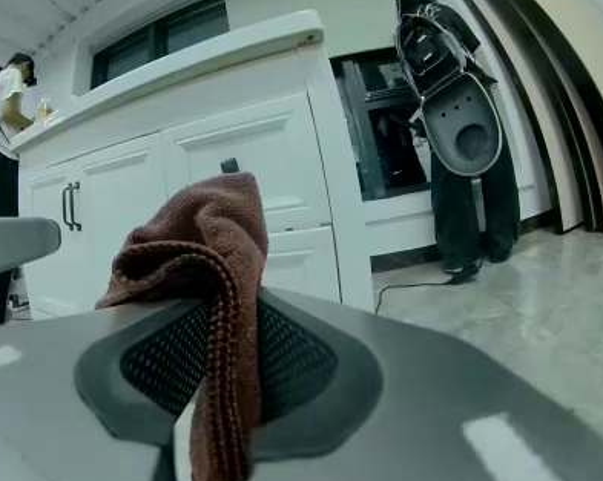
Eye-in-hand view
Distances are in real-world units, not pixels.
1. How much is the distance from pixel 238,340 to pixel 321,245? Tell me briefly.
Looks like 29 cm.
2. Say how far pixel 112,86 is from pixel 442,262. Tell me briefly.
162 cm
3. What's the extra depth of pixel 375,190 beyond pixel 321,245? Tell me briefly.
Approximately 112 cm.
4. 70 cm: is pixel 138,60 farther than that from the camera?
yes
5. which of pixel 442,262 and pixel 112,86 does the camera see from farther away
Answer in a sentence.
My answer is pixel 442,262.
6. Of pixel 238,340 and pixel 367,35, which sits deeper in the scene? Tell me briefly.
Pixel 367,35, I'd say.
